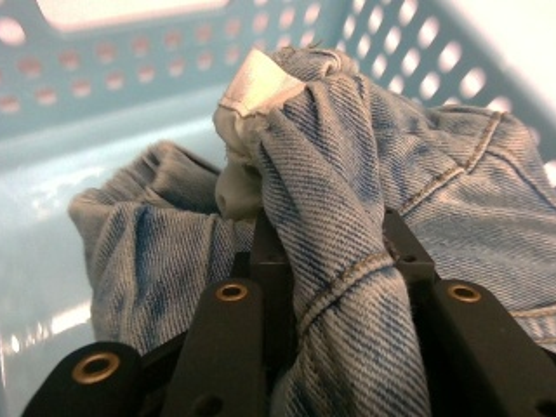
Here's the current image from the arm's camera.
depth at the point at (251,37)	19.3 cm
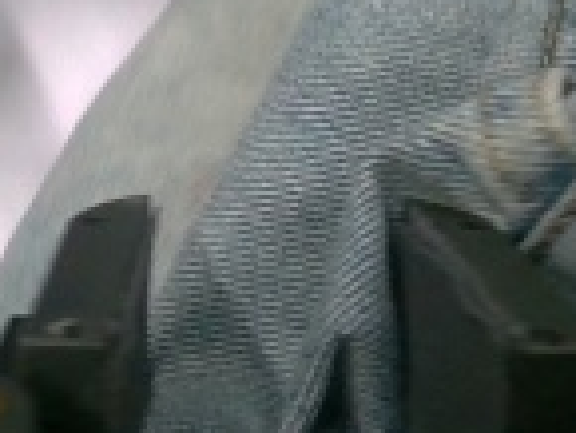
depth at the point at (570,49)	11.2 cm
